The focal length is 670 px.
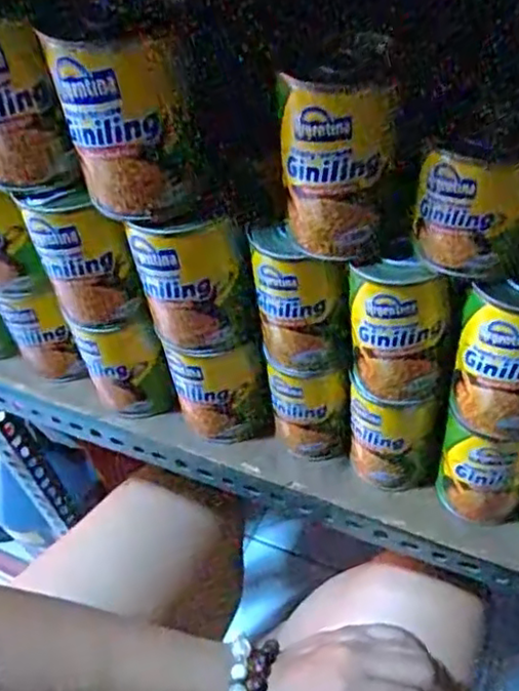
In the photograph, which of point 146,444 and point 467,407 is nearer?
point 467,407

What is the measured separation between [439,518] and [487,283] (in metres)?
0.167

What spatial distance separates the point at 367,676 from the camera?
38.3cm

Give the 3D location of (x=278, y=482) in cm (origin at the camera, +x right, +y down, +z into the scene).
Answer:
(1.3, 9.0, 43.6)

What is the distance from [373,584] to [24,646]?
0.774ft

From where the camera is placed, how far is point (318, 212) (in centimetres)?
30.0

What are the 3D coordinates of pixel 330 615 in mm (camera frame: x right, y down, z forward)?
(51, 193, 467)

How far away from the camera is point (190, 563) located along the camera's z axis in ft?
1.886

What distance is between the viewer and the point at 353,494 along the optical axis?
0.418 m

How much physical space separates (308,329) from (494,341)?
0.102m

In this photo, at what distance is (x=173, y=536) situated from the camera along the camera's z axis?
57.4cm

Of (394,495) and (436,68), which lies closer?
(436,68)

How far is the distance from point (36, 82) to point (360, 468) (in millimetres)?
278

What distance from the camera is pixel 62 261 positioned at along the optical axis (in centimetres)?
39.0

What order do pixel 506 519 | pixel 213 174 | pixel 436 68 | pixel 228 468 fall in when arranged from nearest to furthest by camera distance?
pixel 436 68, pixel 213 174, pixel 506 519, pixel 228 468

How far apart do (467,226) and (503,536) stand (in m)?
0.204

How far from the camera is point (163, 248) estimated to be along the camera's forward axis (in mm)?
350

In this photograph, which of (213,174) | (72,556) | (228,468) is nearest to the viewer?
(213,174)

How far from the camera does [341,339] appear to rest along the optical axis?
36.1cm

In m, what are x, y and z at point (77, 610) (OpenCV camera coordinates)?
(-0.113, 0.166, 0.420)

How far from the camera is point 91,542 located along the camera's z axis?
1.878ft

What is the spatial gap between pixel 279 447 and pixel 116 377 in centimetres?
11.9

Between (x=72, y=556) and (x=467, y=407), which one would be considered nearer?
(x=467, y=407)
